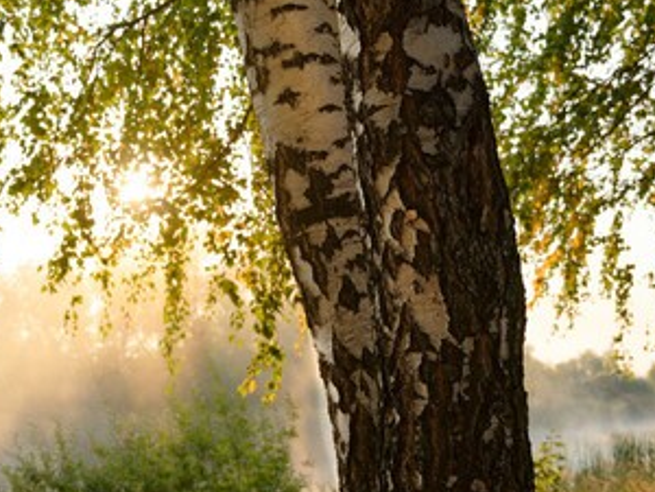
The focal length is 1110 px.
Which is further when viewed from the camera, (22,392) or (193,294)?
(22,392)

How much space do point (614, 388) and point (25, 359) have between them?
21.0 meters

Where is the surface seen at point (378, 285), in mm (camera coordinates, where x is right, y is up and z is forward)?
(143, -118, 3293)

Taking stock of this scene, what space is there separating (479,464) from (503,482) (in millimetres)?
92

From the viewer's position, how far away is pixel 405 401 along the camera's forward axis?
3220 mm

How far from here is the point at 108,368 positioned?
18.8 m

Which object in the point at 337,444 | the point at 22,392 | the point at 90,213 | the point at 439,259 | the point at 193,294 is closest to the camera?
the point at 439,259

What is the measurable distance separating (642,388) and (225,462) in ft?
91.9

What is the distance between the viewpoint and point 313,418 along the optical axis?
21.4 meters

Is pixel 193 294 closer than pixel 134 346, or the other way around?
pixel 193 294

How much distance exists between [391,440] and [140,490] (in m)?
6.98

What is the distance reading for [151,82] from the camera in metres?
5.69

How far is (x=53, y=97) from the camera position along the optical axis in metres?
5.81

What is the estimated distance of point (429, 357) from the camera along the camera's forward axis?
318cm

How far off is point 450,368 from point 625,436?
14.6m

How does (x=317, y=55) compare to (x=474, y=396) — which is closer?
(x=474, y=396)

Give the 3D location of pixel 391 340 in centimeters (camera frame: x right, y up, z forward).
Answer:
(18, -27, 325)

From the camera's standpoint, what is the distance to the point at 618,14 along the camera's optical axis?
5.96 m

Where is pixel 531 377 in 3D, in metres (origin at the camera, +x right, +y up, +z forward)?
(4.00, -2.64, 22.74)

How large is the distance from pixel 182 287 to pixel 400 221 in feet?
9.52

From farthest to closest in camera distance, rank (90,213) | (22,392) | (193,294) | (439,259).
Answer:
(22,392)
(193,294)
(90,213)
(439,259)

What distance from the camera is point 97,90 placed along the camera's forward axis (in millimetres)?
5752

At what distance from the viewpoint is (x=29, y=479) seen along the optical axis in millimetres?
9997
